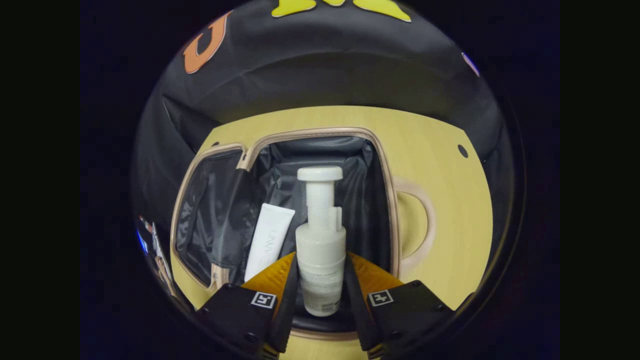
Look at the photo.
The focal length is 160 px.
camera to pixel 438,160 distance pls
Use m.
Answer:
0.291
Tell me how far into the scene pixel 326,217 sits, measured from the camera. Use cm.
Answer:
9.6
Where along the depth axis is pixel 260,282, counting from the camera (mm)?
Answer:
78
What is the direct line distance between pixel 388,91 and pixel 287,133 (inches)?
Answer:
13.6
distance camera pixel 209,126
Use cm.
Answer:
49.2
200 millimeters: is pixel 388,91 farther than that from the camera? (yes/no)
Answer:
yes
